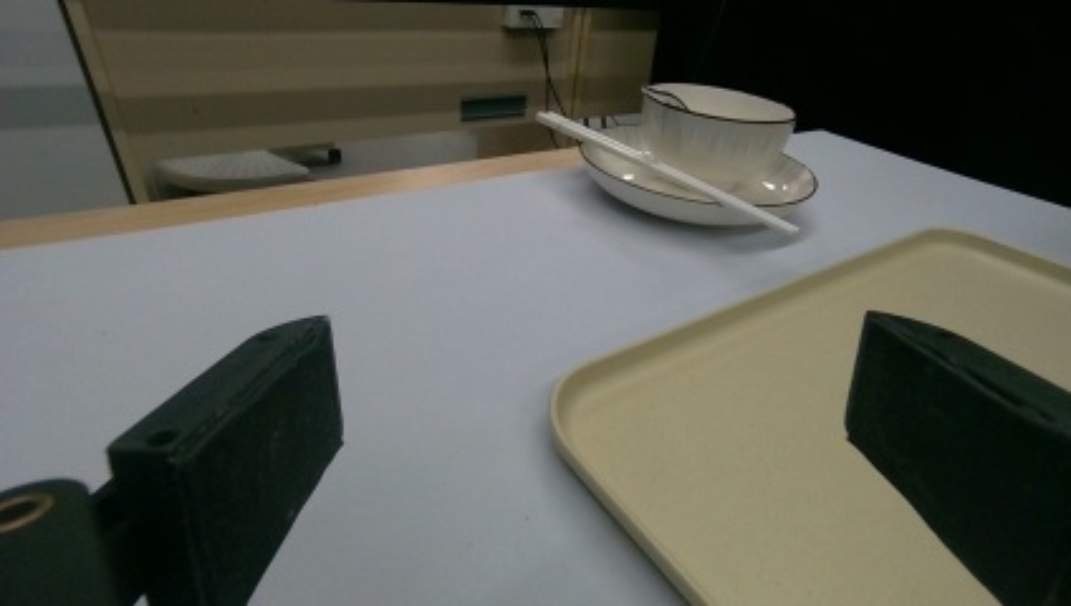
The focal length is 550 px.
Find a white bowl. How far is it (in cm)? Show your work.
Position in the image: (716, 130)
Endpoints: (640, 121), (784, 145)
Apparent size = √((784 − 640)² + (145 − 121)²) = 146 px
Physical size ≈ 10.4 cm
Depth = focal length × physical size / apparent size = 550 × 10.4 / 146 = 39.2 cm
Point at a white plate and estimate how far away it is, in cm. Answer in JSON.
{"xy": [786, 183], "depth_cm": 42.8}
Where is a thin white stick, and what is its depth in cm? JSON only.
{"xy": [556, 119], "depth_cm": 43.7}
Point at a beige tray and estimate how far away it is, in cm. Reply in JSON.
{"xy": [700, 435], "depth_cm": 21.6}
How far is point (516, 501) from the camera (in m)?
0.187
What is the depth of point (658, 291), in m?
0.312
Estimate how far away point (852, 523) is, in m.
0.187
